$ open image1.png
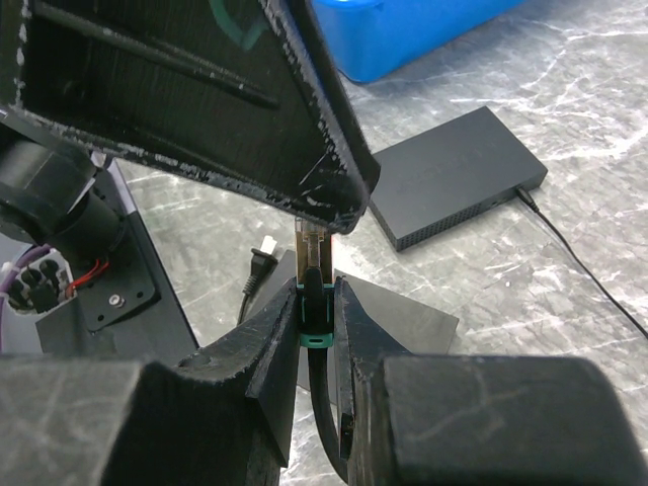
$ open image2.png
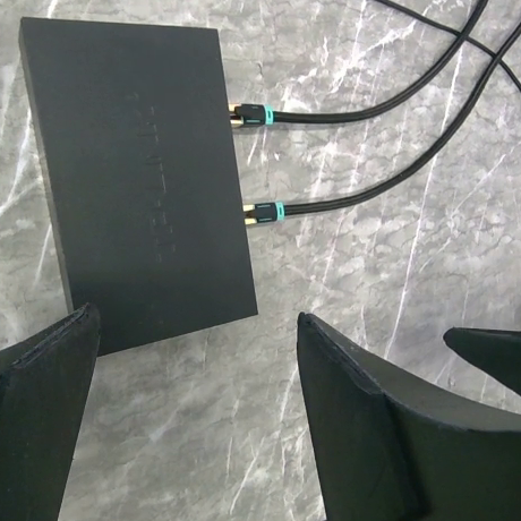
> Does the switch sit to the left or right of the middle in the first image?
Right.
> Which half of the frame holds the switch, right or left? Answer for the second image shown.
Left.
